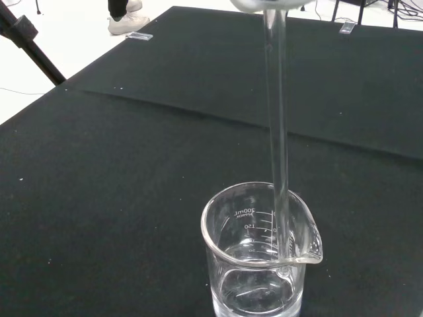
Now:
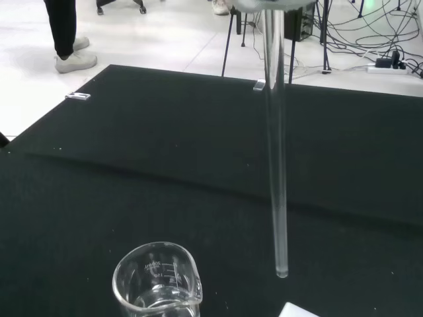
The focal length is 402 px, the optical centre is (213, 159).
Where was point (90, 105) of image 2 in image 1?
[152, 45]
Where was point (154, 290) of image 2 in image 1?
[243, 244]
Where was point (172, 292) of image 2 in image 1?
[267, 250]
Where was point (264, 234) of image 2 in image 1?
[370, 191]
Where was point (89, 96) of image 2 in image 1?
[151, 36]
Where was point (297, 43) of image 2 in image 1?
[362, 8]
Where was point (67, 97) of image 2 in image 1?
[127, 37]
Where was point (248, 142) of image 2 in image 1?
[340, 88]
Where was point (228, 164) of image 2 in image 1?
[316, 111]
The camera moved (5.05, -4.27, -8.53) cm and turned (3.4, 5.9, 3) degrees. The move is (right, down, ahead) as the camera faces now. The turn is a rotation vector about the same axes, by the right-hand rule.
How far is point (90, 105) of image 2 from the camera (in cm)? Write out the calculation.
Same point in image 1: (152, 45)
Lens distortion: small
Corrected for the turn = (152, 45) rotated by (-3.4, -5.9, -3) degrees = (105, 73)
Shift in y = 73 - 105 = -32 px
Pixels from centre = 73 - 159 = -86 px
Depth = (focal length × move down - pixels from centre × move ahead) / shift = (402 × (-4.27) - (-86) × (-8.53)) / (-32) = (-1716.54 - 733.58) / (-32) = -2450.12 / (-32) = 76.6 cm
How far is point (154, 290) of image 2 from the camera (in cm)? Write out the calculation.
Same point in image 1: (243, 244)
Lens distortion: small
Corrected for the turn = (243, 244) rotated by (-3.4, -5.9, -3) degrees = (207, 268)
Shift in x = 207 - 154 = 53 px
Pixels from centre = 207 - 213 = -6 px
Depth = (focal length × move right - pixels from centre × move ahead) / shift = (402 × 5.05 - (-6) × (-8.53)) / 53 = (2030.1 - 51.18) / 53 = 1978.92 / 53 = 37.3 cm
